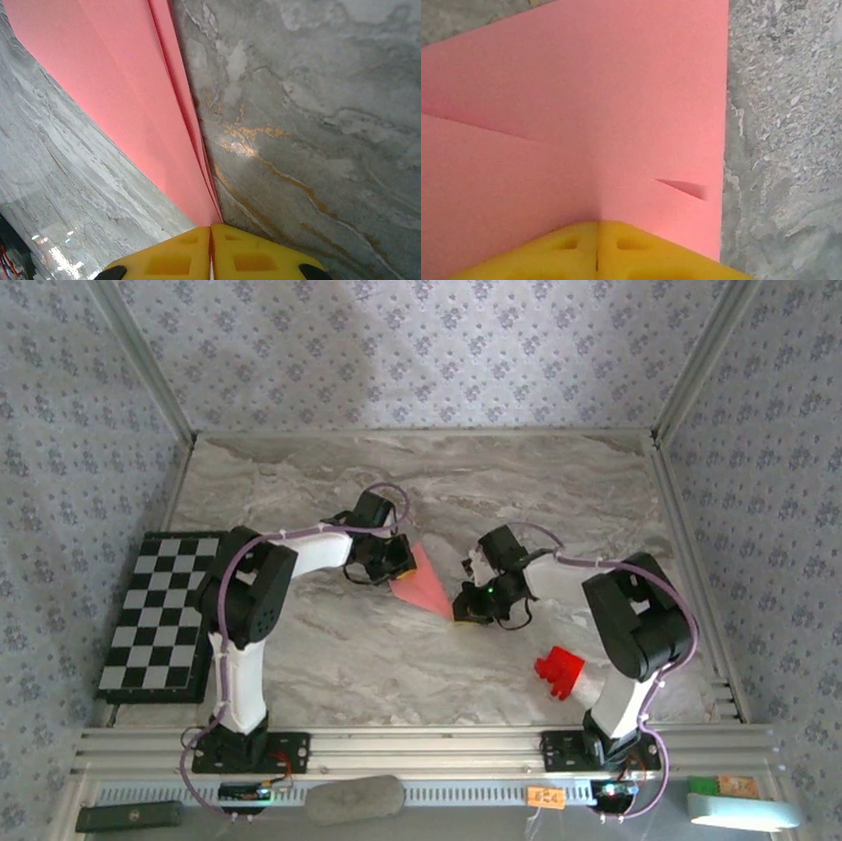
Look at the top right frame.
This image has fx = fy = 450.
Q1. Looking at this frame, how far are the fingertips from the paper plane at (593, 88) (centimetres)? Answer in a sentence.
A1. Measured at the fingertips, my distance to the paper plane at (593, 88) is 3.6 cm.

